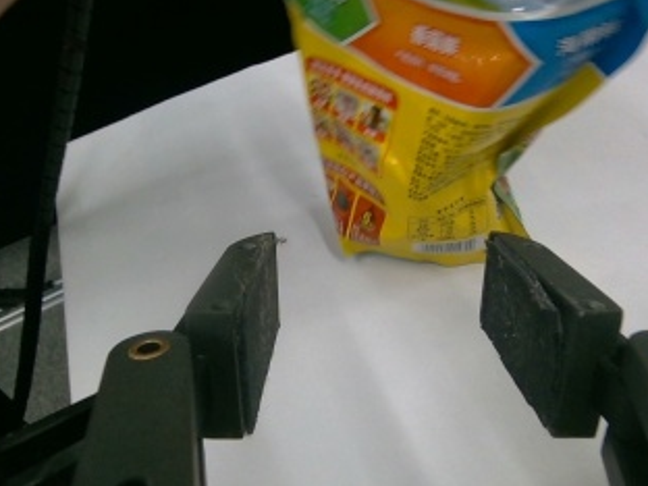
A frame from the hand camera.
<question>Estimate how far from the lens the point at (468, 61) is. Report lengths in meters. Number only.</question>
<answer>0.139</answer>
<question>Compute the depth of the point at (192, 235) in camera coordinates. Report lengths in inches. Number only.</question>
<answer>11.0</answer>
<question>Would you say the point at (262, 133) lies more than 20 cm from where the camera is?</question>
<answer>yes</answer>
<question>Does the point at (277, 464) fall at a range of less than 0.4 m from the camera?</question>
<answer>yes</answer>
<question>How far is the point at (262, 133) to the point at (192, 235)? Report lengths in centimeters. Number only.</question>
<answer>9.6</answer>
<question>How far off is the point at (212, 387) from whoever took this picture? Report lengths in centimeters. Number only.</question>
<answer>7.5</answer>
